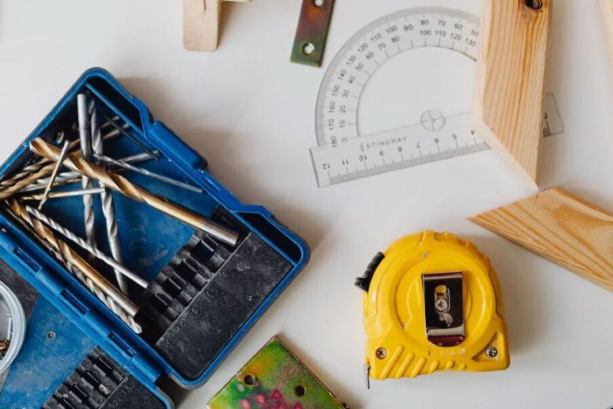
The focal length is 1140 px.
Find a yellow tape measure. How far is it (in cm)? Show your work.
Location: (432, 310)
Edge pixels: (358, 277), (506, 340)
Size in the image = √((506 - 358)² + (340 - 277)²) = 161 px
True size ≈ 8.0 cm
Distance = focal length × true size / size in the image = 1140 × 8.0 / 161 = 56.6 cm
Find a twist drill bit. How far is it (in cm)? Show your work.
Location: (136, 192)
Edge pixels: (32, 142), (236, 239)
Size in the image = √((236 - 32)² + (239 - 142)²) = 226 px
True size ≈ 11.5 cm
Distance = focal length × true size / size in the image = 1140 × 11.5 / 226 = 58.0 cm
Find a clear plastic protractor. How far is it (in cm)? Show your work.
Location: (381, 52)
Edge pixels: (316, 116), (459, 10)
Size in the image = √((459 - 316)² + (116 - 10)²) = 178 px
True size ≈ 9.3 cm
Distance = focal length × true size / size in the image = 1140 × 9.3 / 178 = 59.6 cm
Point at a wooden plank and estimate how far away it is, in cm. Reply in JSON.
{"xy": [514, 72], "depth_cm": 57.7}
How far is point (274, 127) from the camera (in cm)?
59.7
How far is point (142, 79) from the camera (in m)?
0.599
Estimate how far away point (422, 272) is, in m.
0.565
